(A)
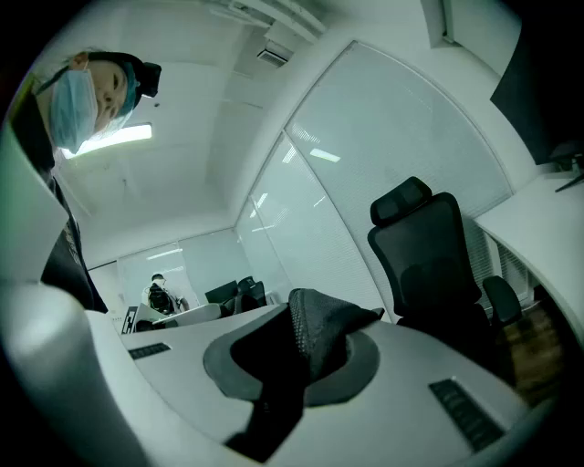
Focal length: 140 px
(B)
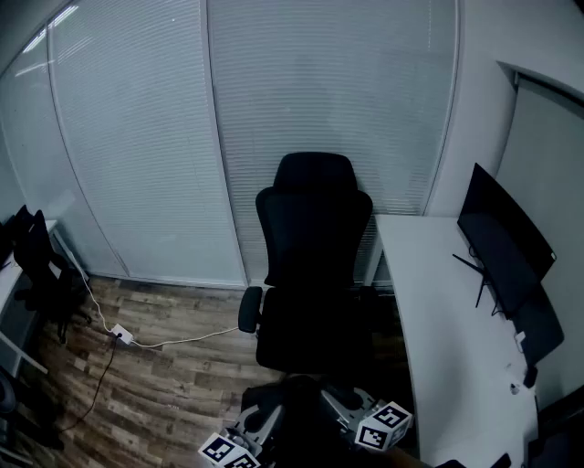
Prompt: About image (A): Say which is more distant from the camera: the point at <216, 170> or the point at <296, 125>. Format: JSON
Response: {"value": "point at <216, 170>"}

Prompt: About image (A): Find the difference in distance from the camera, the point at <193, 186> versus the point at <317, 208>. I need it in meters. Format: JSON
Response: {"value_m": 1.72}

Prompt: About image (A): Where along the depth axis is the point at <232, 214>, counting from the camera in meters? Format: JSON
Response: {"value_m": 3.08}

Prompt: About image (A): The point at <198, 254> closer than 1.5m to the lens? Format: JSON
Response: {"value": false}

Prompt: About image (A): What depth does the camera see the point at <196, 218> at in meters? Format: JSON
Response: {"value_m": 2.84}

